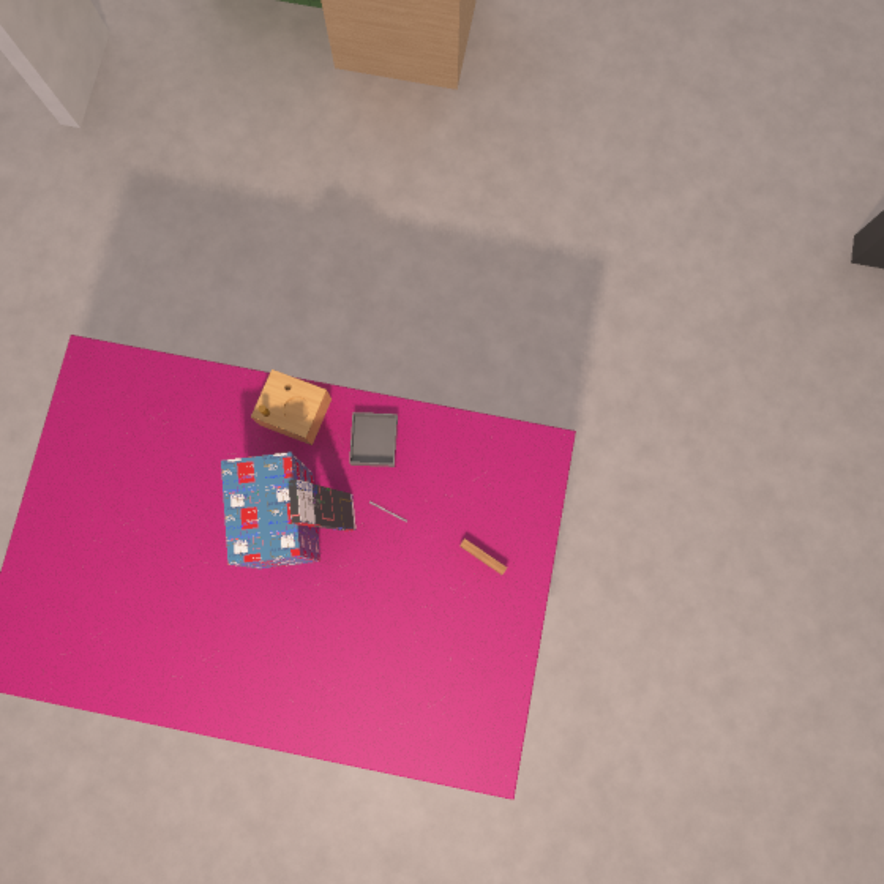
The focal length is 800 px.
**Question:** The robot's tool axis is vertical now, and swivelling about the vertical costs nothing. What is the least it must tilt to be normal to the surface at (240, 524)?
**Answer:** Approximately 0°

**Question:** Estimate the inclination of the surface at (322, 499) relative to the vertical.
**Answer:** Approximately 14°

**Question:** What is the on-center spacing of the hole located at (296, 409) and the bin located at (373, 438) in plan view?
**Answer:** Approximately 4.4 inches

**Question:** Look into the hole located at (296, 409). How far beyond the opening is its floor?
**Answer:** Approximately 0.3 inches

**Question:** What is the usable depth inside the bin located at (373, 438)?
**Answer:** Approximately 0.8 inches

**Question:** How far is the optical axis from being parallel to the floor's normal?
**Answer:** Approximately 11°

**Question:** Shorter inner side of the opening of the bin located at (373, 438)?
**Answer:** Approximately 2.4 inches

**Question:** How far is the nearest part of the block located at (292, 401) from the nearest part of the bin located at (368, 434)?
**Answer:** Approximately 1.6 inches

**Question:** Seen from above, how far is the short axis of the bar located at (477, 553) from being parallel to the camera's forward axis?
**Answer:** Approximately 34°

